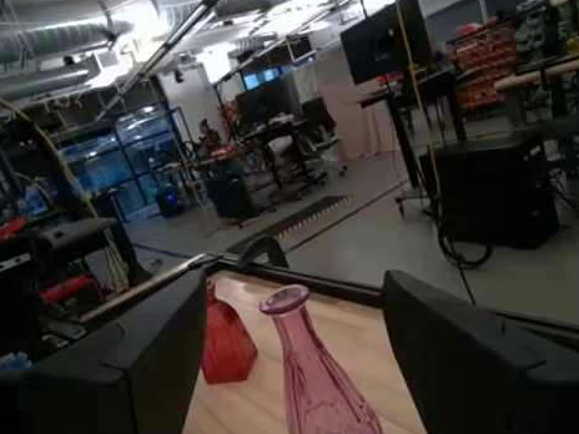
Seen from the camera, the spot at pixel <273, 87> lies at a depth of 4.83 m.
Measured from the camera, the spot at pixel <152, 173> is 5.19 m away.
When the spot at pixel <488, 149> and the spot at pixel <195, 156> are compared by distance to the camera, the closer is the spot at pixel <488, 149>.
